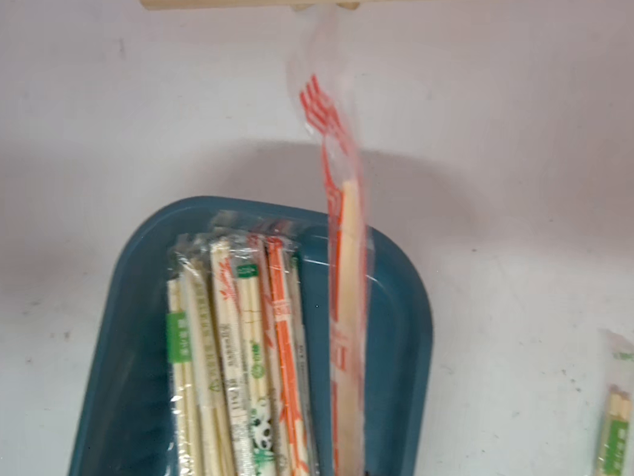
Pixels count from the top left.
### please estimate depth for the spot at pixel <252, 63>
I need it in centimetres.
29.2

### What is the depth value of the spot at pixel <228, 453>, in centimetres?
22.9

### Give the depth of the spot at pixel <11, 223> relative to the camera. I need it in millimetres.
325

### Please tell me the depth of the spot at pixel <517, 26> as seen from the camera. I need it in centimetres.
24.7

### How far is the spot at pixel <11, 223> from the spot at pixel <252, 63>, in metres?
0.209

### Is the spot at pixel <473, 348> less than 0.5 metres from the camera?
Yes.

